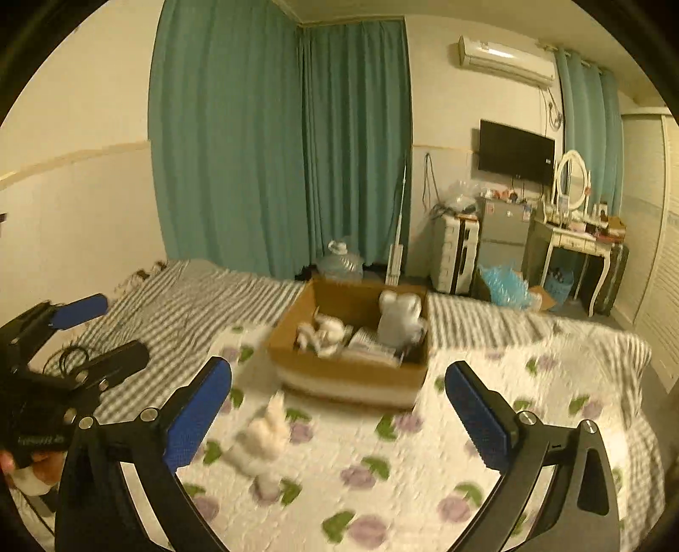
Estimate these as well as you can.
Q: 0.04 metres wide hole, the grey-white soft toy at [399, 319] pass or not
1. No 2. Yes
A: 1
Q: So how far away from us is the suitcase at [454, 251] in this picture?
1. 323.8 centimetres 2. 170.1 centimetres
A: 2
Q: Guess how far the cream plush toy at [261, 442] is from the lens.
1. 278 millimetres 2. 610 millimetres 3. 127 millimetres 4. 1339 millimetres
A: 1
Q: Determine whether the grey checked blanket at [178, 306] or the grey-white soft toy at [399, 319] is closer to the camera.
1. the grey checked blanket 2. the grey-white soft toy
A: 2
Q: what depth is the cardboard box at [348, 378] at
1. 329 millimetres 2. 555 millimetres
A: 1
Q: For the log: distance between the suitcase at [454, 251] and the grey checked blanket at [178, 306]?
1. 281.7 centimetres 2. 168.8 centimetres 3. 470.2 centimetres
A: 2
